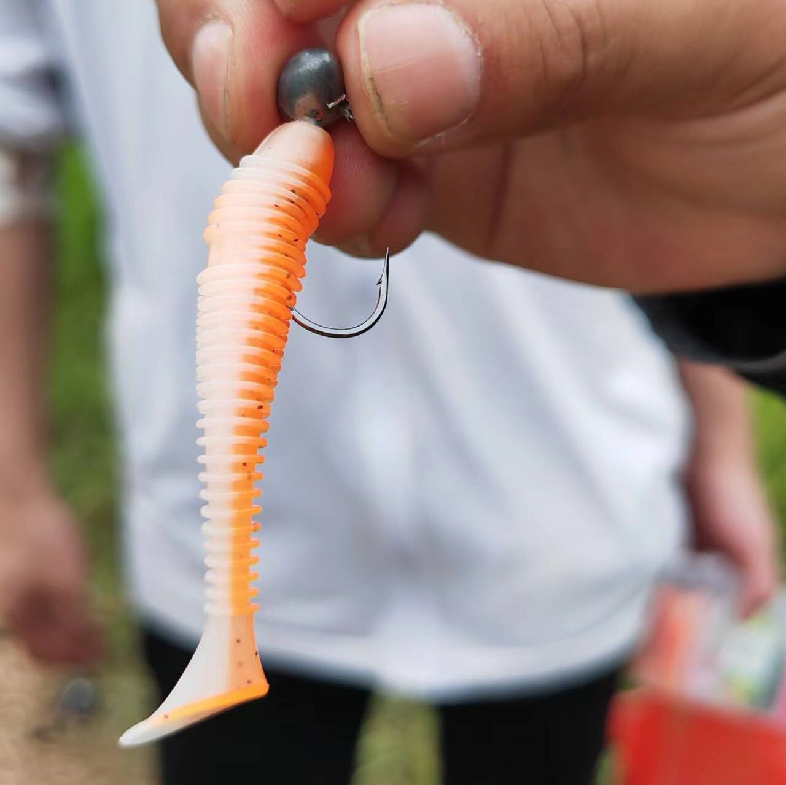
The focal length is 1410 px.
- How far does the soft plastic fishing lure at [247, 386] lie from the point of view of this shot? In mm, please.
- 169 millimeters
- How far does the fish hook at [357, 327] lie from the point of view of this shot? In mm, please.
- 191 millimeters
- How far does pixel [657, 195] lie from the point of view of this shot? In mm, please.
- 213 millimeters
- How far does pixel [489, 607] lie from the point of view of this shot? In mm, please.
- 286 millimeters
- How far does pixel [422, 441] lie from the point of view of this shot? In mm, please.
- 281 millimeters
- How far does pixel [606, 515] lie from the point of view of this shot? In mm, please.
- 287 millimeters
